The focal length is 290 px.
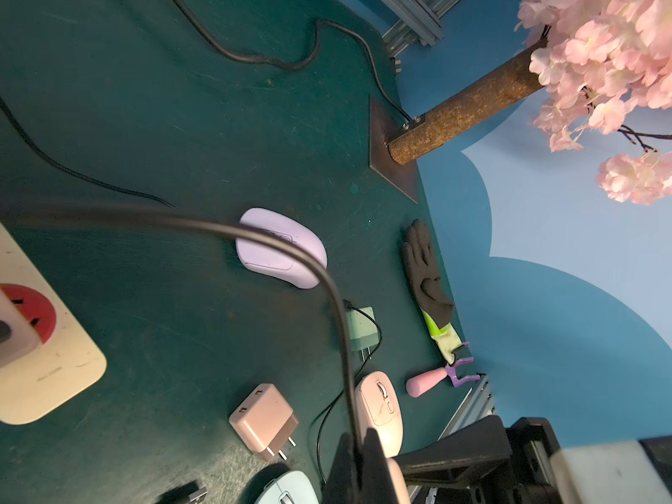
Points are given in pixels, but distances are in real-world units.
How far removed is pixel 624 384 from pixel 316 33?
0.73 meters

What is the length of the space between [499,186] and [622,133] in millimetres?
187

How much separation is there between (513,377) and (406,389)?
1.091 feet

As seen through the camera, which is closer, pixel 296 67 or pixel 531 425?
pixel 531 425

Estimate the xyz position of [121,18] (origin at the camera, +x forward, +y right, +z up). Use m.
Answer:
(0.260, -0.172, 0.177)

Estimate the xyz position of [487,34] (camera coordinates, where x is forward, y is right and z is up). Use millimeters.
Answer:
(521, 275, 364)

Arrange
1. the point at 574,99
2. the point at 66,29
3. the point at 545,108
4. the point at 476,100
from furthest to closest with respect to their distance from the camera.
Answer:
the point at 476,100, the point at 545,108, the point at 574,99, the point at 66,29

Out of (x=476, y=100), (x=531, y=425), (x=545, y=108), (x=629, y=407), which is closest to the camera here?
(x=531, y=425)

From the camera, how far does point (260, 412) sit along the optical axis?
23.2 cm

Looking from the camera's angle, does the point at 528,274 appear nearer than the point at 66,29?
No

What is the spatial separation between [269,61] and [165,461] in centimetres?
37.4

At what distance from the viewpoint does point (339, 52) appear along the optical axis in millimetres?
470

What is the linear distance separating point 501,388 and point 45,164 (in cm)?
75.6

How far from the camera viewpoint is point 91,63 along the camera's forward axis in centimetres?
23.8

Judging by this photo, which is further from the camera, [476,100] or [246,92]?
[476,100]

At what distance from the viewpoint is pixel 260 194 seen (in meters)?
0.31

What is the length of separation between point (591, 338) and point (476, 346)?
207 mm

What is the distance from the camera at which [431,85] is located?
1.934 ft

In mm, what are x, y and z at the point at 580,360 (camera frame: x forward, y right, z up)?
(490, 462, -191)

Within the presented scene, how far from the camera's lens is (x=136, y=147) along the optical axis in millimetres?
243

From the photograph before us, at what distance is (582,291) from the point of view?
1.562ft

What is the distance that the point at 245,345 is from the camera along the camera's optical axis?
0.855 feet

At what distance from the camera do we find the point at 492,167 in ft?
1.79
